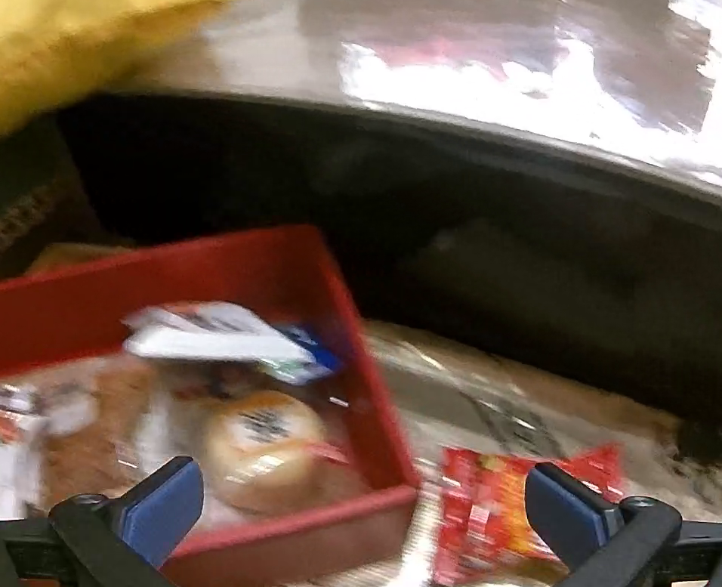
Estimate the camera's range to the point at (229, 87). about 10.9 in
Is the point at (69, 324) set back farther from the camera than the point at (115, 548)? Yes or no? yes
how far away is the point at (316, 271) from the camera in this shot about 12.7 in
